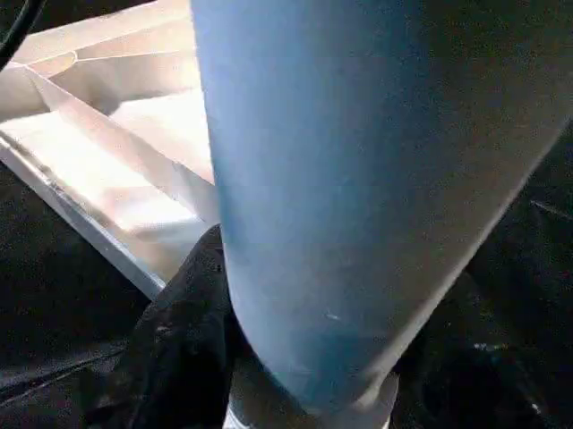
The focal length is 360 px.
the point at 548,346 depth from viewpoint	17 centimetres
